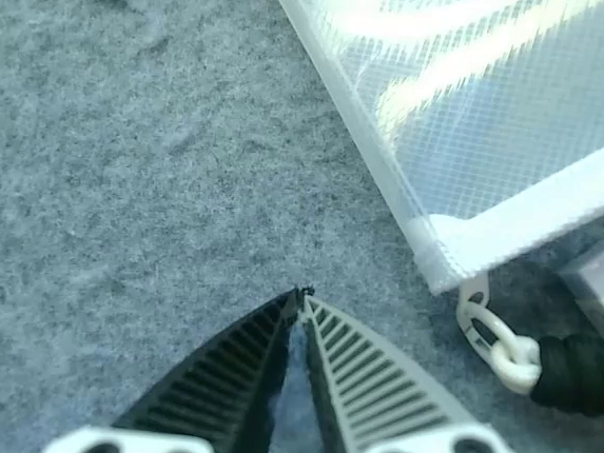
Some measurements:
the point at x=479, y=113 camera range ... 13.6 cm
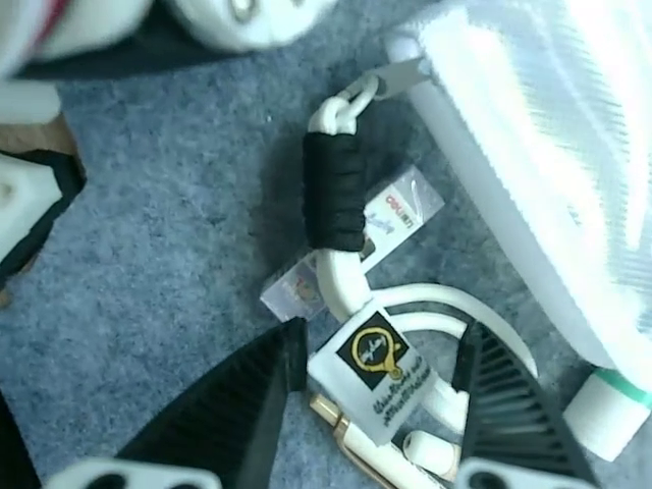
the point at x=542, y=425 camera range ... 8.7 cm
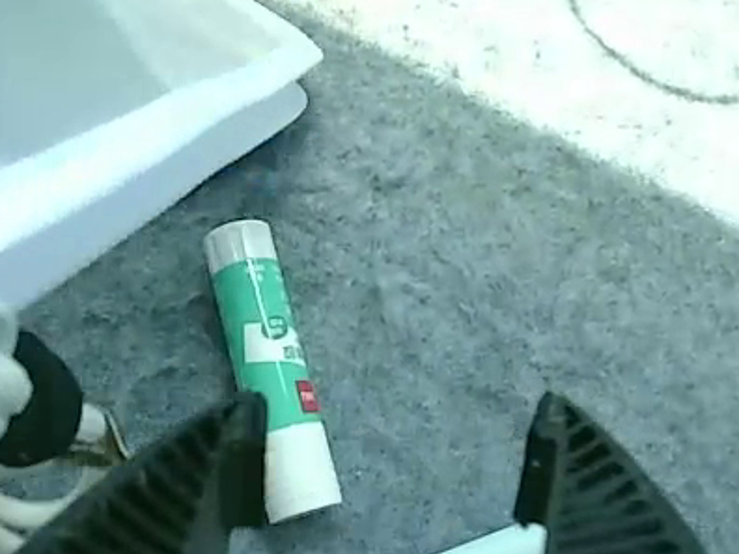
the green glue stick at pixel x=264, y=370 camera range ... 22.3 cm
